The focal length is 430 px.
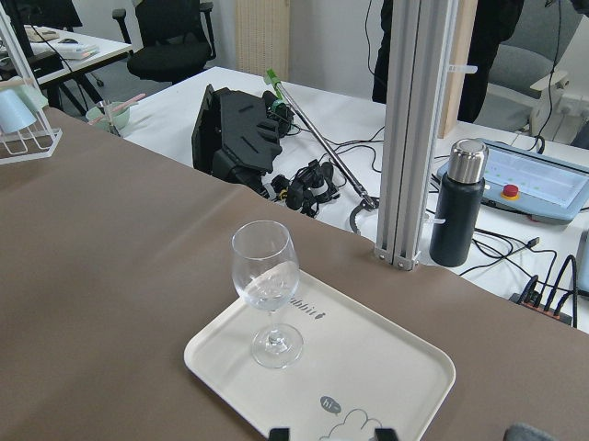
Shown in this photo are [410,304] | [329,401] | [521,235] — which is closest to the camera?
[329,401]

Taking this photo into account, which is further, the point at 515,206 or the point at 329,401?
the point at 515,206

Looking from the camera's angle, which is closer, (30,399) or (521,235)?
(30,399)

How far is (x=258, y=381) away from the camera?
542mm

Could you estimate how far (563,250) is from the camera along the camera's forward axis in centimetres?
82.0

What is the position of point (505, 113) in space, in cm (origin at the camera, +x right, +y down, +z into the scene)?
(98.1, -49.5, 198.6)

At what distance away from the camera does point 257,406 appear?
0.52m

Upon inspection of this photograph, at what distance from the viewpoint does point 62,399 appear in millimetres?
543

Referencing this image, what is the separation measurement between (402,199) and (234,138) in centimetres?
49.3

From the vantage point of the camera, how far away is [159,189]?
0.90 metres

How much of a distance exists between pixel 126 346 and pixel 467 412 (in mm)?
452

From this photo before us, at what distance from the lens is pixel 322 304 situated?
2.068 ft

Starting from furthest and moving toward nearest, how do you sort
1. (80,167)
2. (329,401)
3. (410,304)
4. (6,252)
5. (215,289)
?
1. (80,167)
2. (6,252)
3. (215,289)
4. (410,304)
5. (329,401)

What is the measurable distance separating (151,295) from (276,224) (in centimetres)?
30.6

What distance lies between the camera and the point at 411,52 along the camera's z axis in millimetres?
473

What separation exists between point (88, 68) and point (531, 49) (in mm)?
2045

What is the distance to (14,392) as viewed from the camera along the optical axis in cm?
55.5

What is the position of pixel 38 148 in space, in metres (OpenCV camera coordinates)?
(-0.648, -0.179, 1.069)

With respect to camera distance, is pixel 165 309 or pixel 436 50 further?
pixel 165 309

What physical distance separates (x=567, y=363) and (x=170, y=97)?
1.42 metres

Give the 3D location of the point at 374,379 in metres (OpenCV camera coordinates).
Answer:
(0.098, 0.201, 0.532)

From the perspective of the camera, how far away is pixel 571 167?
3.191 ft

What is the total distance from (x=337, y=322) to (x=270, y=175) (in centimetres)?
56.3
